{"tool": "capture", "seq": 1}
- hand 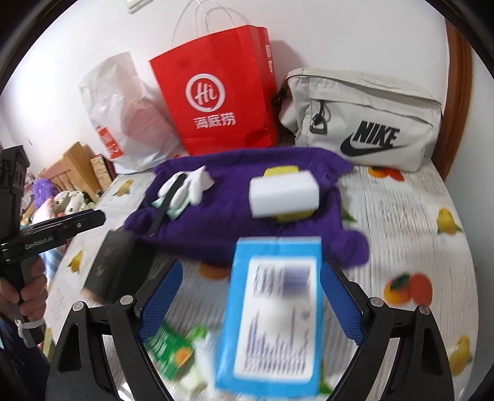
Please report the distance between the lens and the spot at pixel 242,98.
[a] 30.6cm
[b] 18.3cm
[a]
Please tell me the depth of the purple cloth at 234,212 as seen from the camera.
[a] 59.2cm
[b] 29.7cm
[b]
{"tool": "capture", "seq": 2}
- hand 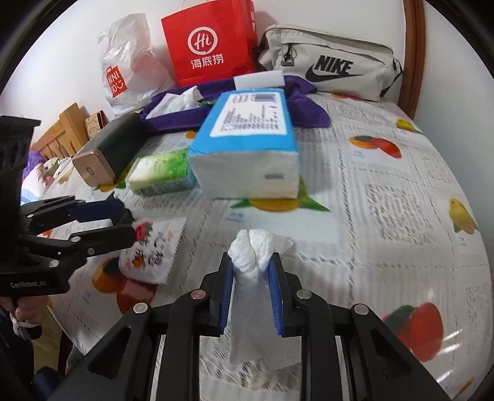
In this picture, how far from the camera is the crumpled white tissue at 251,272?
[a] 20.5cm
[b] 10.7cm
[b]
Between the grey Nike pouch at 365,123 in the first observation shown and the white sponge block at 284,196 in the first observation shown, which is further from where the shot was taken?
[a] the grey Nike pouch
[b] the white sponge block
[a]
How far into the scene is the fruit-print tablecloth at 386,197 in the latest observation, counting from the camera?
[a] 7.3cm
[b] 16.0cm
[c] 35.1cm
[b]
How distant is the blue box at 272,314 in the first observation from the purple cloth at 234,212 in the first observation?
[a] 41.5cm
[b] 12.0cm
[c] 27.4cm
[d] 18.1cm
[d]
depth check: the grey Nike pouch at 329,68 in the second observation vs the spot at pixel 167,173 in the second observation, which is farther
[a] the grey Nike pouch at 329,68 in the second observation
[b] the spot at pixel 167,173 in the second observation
[a]
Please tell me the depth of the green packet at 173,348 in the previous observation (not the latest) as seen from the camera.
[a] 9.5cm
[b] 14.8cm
[b]
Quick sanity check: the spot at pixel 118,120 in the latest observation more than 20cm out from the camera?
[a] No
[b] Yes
[b]
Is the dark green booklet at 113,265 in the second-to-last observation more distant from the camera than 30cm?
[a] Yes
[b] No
[b]
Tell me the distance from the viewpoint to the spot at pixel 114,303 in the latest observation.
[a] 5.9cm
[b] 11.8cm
[b]
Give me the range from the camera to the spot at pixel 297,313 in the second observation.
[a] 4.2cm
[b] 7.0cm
[b]
